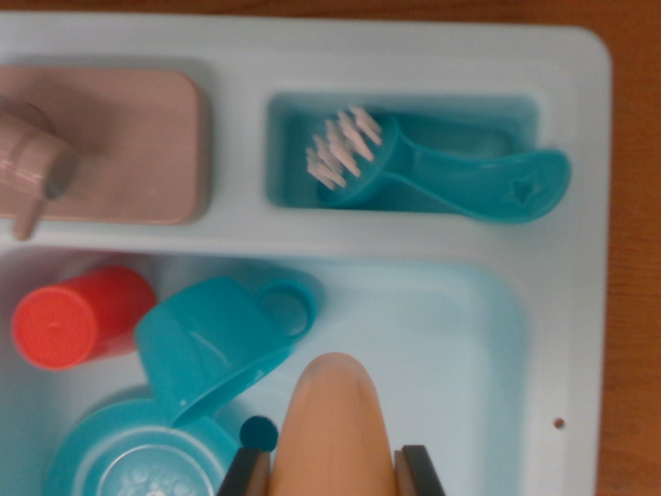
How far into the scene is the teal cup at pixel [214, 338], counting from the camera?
23.8 centimetres.
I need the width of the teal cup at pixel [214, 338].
7.3 centimetres.
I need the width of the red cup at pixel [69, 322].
3.2 centimetres.
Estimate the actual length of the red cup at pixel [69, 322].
6.1 centimetres.
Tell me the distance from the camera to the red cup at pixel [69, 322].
23.1 centimetres.
